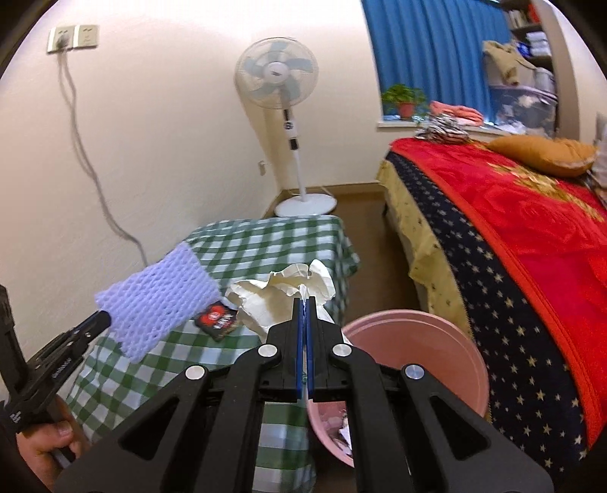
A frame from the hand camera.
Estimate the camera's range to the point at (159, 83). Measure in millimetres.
About 498 mm
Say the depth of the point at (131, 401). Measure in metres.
About 0.234 m
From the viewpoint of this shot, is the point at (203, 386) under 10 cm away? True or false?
True
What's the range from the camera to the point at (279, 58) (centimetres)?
About 91.0 cm
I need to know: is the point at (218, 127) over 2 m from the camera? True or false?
False
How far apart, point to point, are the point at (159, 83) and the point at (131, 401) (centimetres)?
About 84.0 cm
